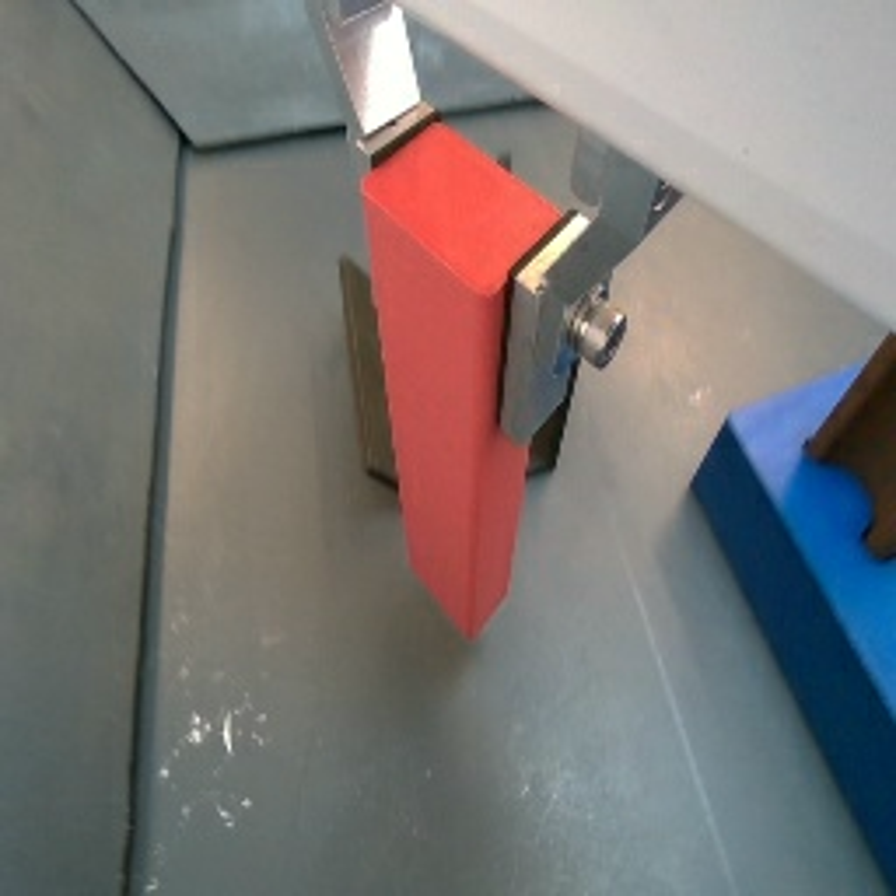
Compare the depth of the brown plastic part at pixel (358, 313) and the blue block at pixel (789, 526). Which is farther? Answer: brown plastic part
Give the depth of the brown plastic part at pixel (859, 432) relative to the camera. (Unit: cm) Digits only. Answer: 23.9
